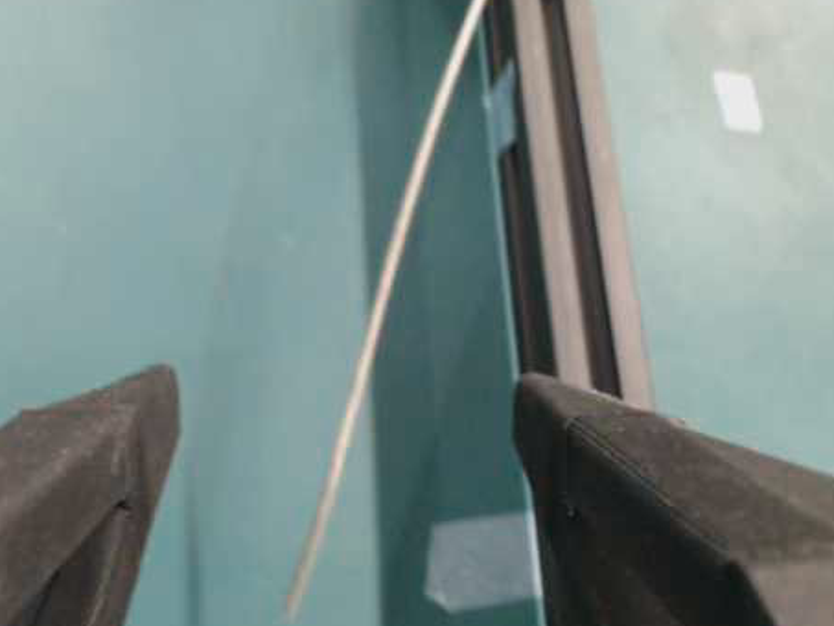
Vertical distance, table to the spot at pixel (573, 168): 0.036 meters
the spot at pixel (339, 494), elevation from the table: 0.000 meters
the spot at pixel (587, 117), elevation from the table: 0.036 meters
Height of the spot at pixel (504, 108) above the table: 0.026 meters
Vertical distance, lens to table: 0.224 meters
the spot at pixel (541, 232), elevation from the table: 0.037 meters
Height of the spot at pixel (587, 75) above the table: 0.036 meters
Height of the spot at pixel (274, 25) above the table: 0.000 meters
